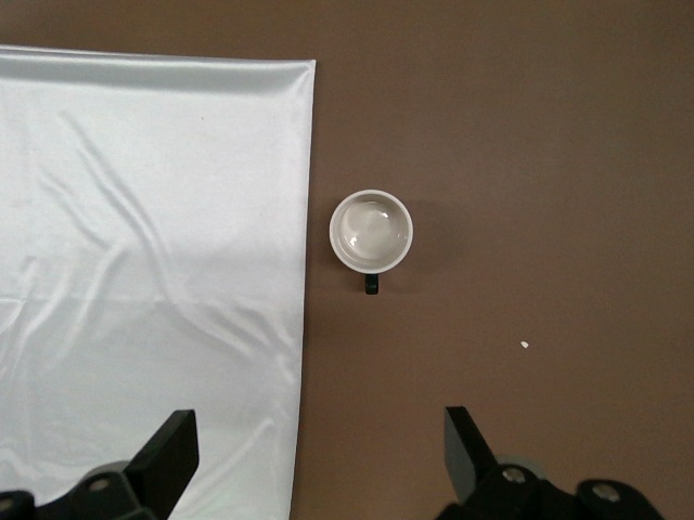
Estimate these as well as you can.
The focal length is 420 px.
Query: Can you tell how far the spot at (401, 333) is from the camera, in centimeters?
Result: around 57.5 cm
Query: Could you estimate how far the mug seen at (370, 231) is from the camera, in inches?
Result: around 22.0 in
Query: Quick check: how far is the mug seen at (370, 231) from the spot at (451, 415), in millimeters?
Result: around 427 mm
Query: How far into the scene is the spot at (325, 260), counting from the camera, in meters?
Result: around 0.571 m
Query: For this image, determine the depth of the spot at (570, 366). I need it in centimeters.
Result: around 56.4 cm
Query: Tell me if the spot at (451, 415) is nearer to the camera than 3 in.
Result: no
